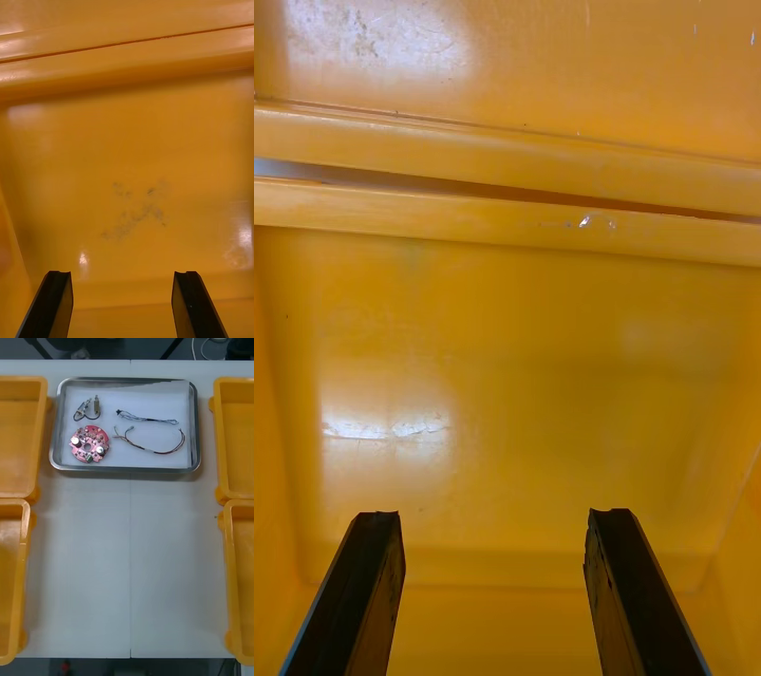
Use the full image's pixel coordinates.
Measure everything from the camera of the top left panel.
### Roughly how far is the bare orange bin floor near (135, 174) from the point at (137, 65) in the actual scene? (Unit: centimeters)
11.4

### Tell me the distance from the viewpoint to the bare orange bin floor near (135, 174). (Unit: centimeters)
23.5

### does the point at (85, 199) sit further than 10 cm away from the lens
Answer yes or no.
Yes.

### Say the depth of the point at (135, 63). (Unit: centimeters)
14.7

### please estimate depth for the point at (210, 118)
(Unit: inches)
8.6

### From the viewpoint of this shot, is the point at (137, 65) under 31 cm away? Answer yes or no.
Yes.

